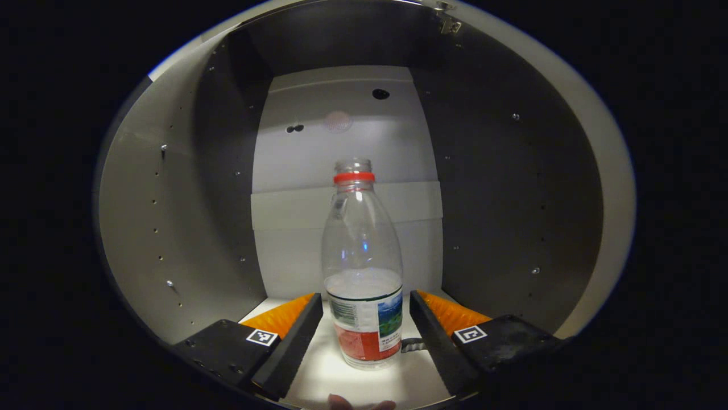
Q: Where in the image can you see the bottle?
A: <362, 267>
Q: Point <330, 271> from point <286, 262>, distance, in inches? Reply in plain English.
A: The distance from point <330, 271> to point <286, 262> is 8.3 in.
